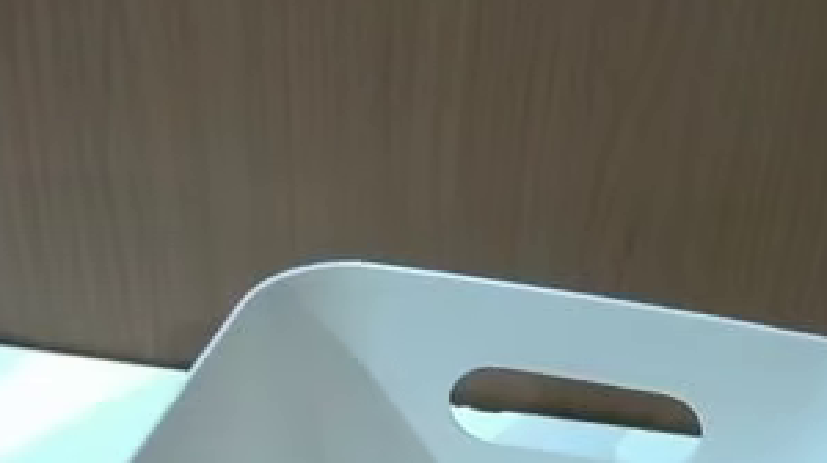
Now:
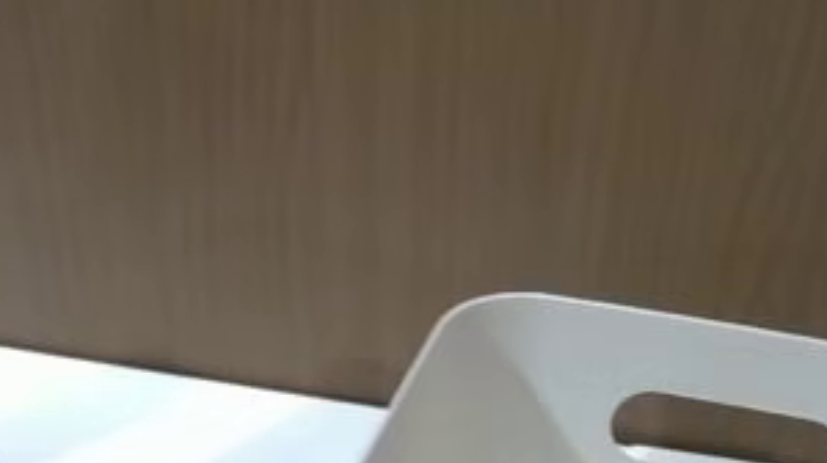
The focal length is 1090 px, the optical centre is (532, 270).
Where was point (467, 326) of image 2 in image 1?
[279, 299]
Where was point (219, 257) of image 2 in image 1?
[38, 215]
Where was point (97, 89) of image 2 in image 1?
out of view
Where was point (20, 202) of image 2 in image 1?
out of view
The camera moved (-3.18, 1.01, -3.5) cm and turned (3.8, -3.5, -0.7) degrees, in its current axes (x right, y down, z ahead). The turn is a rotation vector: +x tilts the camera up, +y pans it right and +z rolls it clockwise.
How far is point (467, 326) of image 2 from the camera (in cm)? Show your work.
Same point in image 1: (279, 299)
Lens distortion: small
With the camera's turn undone = (279, 299) rotated by (-3.8, 3.5, 0.7) degrees = (347, 368)
Shift in x = 347 - 467 = -120 px
Pixels from centre = 347 - 532 = -185 px
Depth = (focal length × move right - pixels from centre × move ahead) / shift = (1090 × (-3.18) - (-185) × (-3.5)) / (-120) = (-3466.2 - 647.5) / (-120) = -4113.7 / (-120) = 34.3 cm
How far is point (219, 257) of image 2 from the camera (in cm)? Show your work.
Same point in image 1: (38, 215)
Lens distortion: small
With the camera's turn undone = (38, 215) rotated by (-3.8, 3.5, 0.7) degrees = (117, 282)
Shift in x = 117 - 219 = -102 px
Pixels from centre = 117 - 532 = -415 px
Depth = (focal length × move right - pixels from centre × move ahead) / shift = (1090 × (-3.18) - (-415) × (-3.5)) / (-102) = (-3466.2 - 1452.5) / (-102) = -4918.7 / (-102) = 48.2 cm
